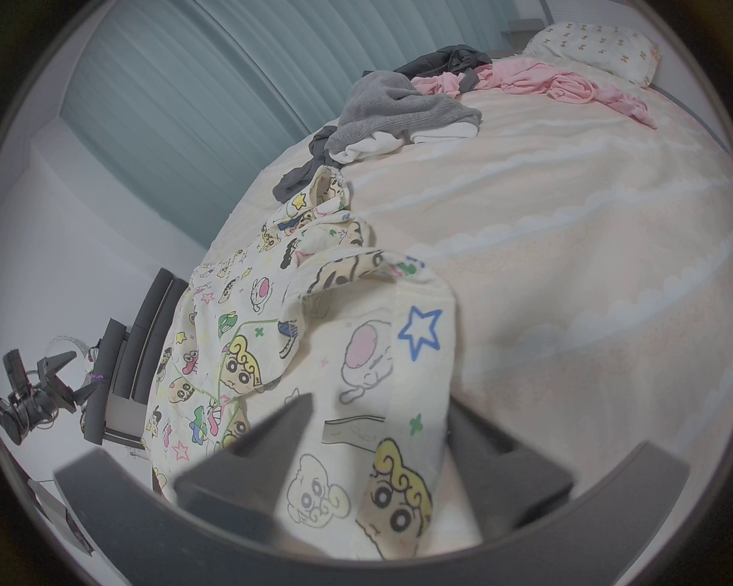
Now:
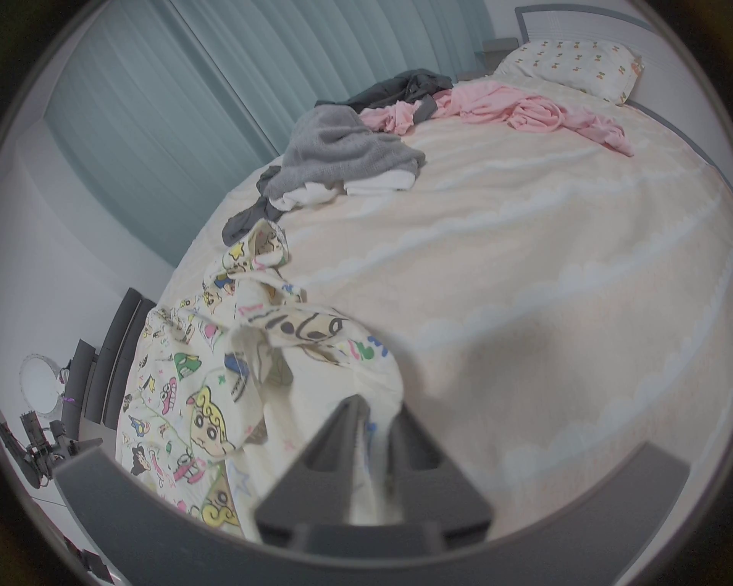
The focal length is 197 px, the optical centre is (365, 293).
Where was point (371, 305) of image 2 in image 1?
[468, 212]
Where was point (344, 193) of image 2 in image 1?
[410, 143]
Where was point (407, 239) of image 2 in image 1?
[486, 169]
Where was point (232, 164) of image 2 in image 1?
[264, 144]
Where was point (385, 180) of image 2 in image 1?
[452, 130]
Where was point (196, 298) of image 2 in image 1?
[249, 246]
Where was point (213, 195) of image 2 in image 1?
[245, 176]
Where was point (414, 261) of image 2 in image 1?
[498, 182]
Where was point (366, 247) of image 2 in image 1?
[448, 176]
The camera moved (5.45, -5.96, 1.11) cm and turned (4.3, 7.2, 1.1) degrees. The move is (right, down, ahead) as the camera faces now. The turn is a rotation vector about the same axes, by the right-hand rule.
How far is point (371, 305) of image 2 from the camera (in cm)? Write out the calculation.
Same point in image 1: (468, 212)
Lens distortion: too large to triangulate
Estimated depth ~ 13.3 cm
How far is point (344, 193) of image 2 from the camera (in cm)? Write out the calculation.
Same point in image 1: (410, 143)
Lens distortion: too large to triangulate
Estimated depth ~ 23.5 cm
